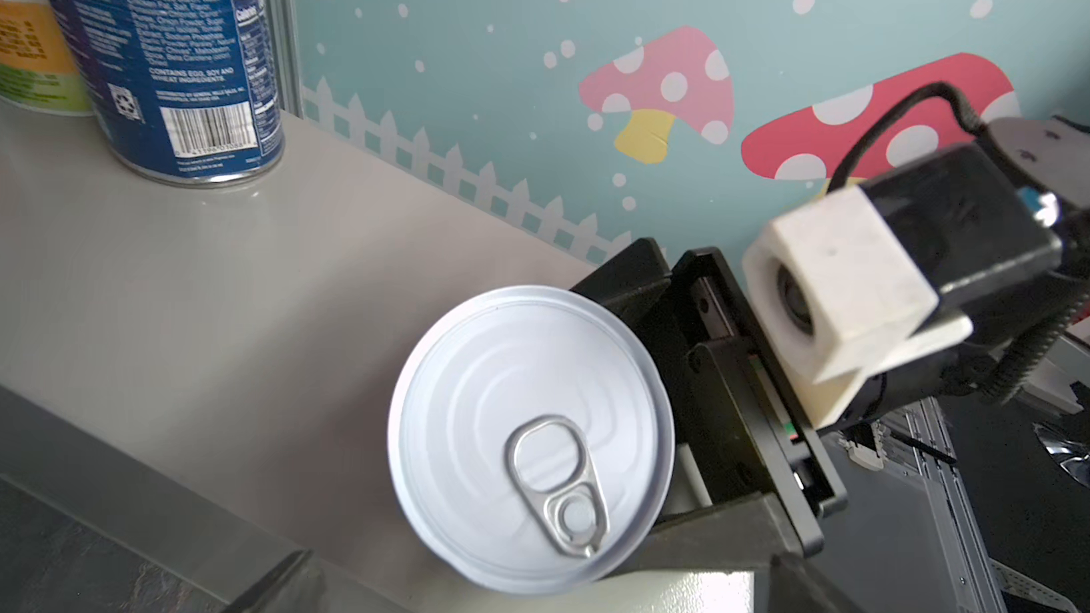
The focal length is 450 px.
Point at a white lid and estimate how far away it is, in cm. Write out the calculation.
Position in the image: (527, 353)
Opposite edges: (388, 440), (674, 440)
Apparent size = 674 - 388 = 286 px
Actual size ~ 7.6 cm
Distance = focal length * actual size / apparent size = 450 * 7.6 / 286 = 12.0 cm
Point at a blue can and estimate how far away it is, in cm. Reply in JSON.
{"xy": [157, 7], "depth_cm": 18.4}
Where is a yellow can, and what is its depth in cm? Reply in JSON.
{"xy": [29, 79], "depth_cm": 23.3}
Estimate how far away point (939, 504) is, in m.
0.742
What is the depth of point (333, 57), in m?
0.688
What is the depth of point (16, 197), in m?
0.209
